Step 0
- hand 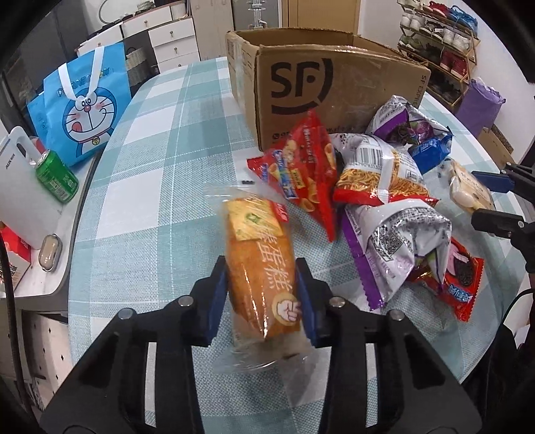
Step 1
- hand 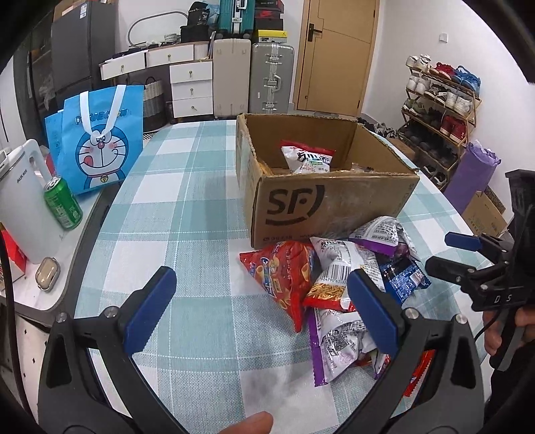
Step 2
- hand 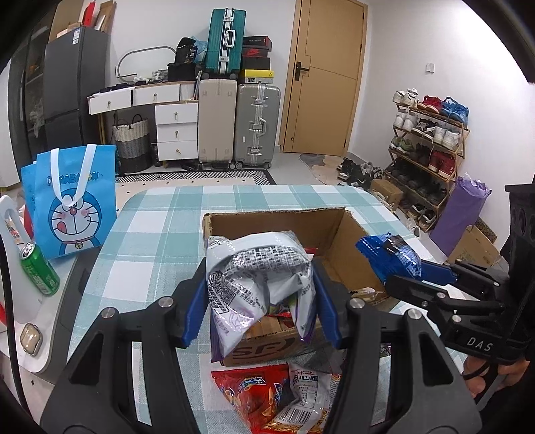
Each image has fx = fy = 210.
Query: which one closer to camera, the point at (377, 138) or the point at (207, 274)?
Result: point at (207, 274)
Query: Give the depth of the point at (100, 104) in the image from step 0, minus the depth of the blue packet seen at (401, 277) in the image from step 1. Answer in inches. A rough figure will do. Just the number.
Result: 7
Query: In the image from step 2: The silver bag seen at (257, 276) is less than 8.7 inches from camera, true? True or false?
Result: true
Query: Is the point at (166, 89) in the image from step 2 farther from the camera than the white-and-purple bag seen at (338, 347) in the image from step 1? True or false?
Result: true
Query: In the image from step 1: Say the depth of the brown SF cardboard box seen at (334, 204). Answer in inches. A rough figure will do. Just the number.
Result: 9
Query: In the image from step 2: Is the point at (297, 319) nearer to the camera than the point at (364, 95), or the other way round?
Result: point at (297, 319)
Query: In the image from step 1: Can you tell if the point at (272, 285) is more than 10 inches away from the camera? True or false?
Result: false
